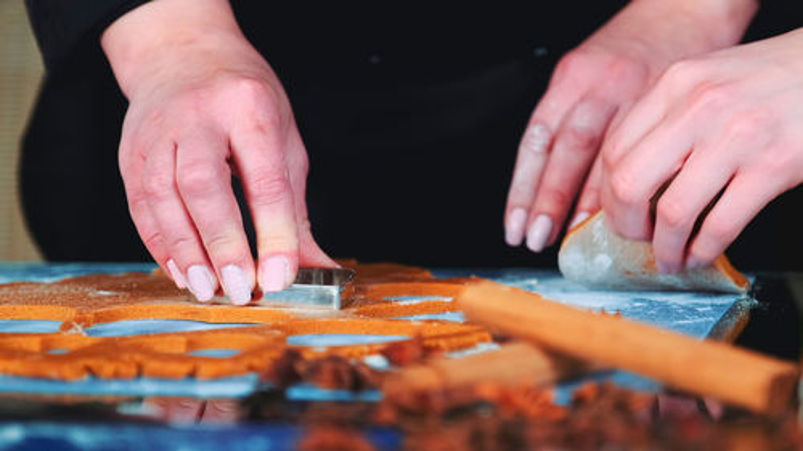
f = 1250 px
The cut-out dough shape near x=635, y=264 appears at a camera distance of 55.2 cm.
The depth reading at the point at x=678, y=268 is 53.5 cm.
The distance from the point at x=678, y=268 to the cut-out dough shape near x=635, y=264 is 2.3 cm.
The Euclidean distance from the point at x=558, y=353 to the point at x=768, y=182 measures 15.8 cm.
